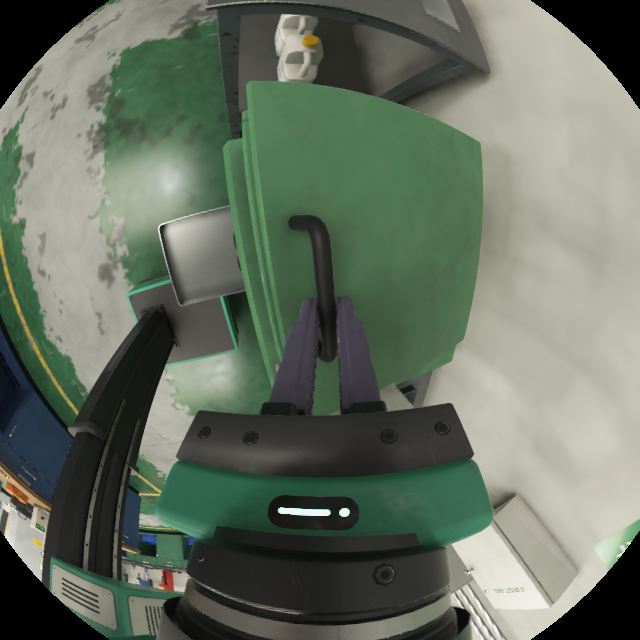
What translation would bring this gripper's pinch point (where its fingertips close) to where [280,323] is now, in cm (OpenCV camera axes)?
(-3.8, 1.2, 2.0)

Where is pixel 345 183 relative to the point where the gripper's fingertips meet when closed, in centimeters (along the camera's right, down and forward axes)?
(1.4, -10.0, -0.7)

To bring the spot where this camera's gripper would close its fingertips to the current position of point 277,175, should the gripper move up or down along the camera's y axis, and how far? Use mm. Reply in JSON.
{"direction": "up", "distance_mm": 92}

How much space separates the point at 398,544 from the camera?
0.025 metres

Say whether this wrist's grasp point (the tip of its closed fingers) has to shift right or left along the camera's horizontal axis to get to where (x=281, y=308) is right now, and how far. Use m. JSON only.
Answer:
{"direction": "left", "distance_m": 0.037}

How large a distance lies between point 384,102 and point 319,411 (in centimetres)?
33.3

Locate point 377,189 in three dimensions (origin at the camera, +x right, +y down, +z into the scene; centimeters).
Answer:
(5.0, -11.4, 17.5)

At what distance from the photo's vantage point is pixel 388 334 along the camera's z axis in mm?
254

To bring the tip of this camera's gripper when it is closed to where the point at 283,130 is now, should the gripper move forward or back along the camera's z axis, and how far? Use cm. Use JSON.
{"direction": "back", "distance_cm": 4.4}

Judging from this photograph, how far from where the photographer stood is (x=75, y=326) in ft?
2.754

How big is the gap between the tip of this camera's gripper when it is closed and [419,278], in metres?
0.136

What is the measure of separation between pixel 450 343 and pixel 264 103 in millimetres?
397

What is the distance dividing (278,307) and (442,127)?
0.897 ft

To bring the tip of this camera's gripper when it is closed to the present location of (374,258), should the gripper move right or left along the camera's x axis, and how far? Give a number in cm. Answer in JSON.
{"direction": "right", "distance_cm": 4.4}

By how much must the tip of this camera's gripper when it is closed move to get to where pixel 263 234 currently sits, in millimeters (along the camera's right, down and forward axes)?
(-46, -52, -14)

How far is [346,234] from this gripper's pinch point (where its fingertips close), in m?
0.065

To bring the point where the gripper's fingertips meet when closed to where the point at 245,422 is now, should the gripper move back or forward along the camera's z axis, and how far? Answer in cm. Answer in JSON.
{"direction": "back", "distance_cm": 10.8}

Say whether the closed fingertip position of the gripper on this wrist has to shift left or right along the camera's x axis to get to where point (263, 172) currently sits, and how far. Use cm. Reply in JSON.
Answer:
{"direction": "left", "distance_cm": 4.5}

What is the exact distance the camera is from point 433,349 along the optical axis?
0.320m

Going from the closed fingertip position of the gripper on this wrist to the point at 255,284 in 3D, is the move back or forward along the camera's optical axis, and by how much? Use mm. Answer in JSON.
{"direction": "forward", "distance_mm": 196}
